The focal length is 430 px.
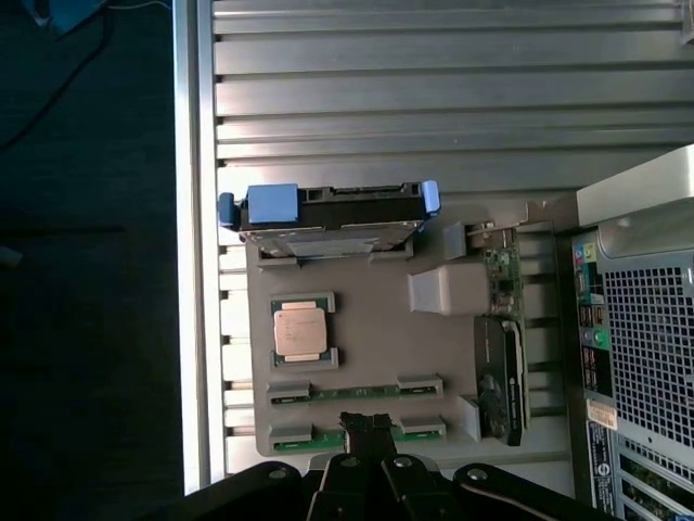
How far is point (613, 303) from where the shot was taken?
12.71 inches

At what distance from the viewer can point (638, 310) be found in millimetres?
298

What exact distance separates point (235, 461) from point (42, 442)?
1144mm

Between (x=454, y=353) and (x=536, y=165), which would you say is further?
(x=536, y=165)

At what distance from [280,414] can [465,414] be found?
15.7cm

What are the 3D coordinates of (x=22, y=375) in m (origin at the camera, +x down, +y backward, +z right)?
(0.308, -1.188, -0.912)

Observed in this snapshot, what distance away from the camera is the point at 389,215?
232 mm

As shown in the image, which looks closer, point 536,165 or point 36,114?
point 536,165

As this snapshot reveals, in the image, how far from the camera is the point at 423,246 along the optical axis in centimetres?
38.1

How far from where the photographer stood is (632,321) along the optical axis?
0.302 meters

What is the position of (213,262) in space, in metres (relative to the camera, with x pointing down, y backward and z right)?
(-0.003, -0.382, -0.119)

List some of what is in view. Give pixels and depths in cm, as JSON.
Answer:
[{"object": "grey holder", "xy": [374, 337], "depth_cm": 37.3}]

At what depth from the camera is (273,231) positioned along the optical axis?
235 mm

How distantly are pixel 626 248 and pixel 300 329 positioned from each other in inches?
10.09

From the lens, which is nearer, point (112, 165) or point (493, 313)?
point (493, 313)

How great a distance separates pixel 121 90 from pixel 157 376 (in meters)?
0.844

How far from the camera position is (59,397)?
3.881 feet

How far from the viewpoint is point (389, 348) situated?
1.223 feet
